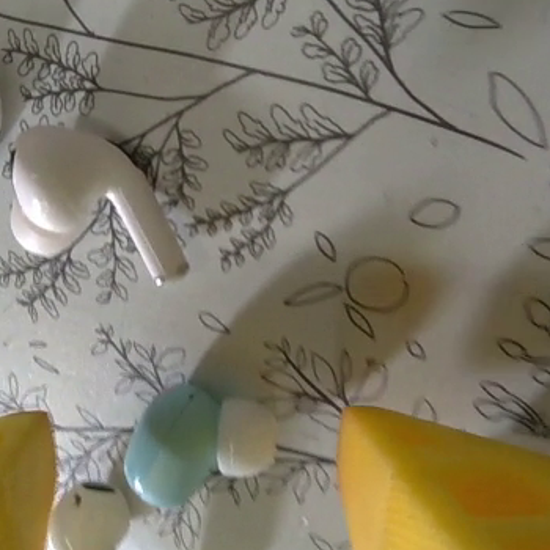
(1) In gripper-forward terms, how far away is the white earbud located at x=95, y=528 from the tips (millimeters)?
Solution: 18 millimeters.
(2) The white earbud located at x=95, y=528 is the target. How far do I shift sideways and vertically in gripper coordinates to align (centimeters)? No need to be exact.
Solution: Left 2 centimeters and down 4 centimeters.
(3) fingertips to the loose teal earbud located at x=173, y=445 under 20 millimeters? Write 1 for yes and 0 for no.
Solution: 1
